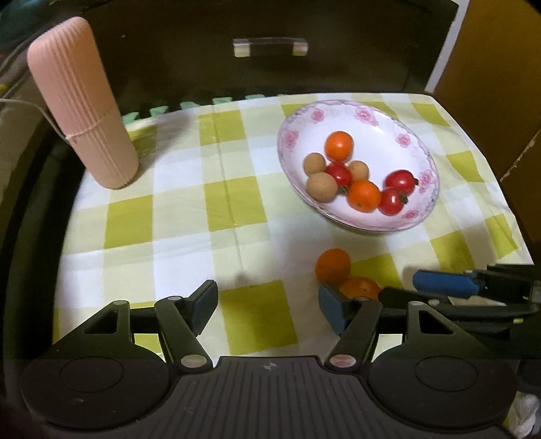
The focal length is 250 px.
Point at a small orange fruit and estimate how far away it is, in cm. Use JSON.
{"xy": [333, 265], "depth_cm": 19.6}
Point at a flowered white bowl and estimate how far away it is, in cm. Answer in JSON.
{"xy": [384, 142], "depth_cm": 28.1}
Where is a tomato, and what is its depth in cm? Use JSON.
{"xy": [402, 180], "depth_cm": 23.0}
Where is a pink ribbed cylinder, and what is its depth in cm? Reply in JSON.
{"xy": [110, 160], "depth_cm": 20.6}
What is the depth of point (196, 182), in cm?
25.5
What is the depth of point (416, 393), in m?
0.04
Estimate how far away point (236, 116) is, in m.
0.30
